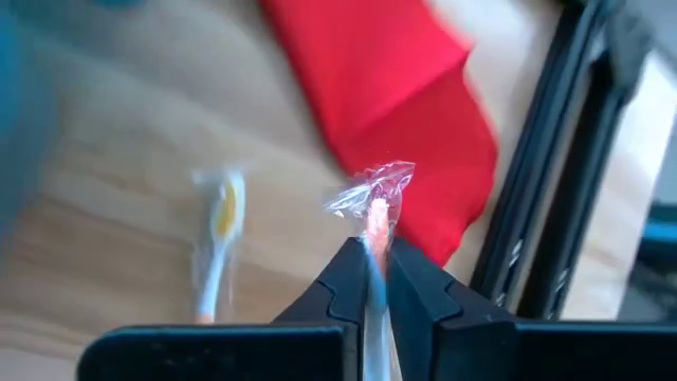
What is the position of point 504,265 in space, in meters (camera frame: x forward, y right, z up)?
(0.224, 0.104, -0.050)

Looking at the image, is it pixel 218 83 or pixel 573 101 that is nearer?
pixel 218 83

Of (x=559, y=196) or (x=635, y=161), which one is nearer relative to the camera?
(x=559, y=196)

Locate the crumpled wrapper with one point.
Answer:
[372,193]

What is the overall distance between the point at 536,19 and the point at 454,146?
0.12 metres

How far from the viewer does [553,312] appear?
0.24 meters

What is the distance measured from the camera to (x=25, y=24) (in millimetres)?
127

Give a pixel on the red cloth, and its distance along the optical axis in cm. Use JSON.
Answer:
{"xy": [407, 116], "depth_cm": 19.4}

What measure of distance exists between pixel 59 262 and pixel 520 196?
9.97 inches

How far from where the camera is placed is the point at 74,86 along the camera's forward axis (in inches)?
5.28

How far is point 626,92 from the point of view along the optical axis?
0.27 metres

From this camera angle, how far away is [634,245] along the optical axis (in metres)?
0.32

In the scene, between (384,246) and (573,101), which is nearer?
(384,246)

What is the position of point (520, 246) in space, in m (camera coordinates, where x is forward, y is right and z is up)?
(0.230, 0.119, -0.038)

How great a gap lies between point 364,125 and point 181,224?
102 millimetres

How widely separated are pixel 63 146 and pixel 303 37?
112 mm

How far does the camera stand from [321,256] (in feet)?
0.60

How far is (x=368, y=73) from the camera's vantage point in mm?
179

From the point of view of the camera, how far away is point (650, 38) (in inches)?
10.62
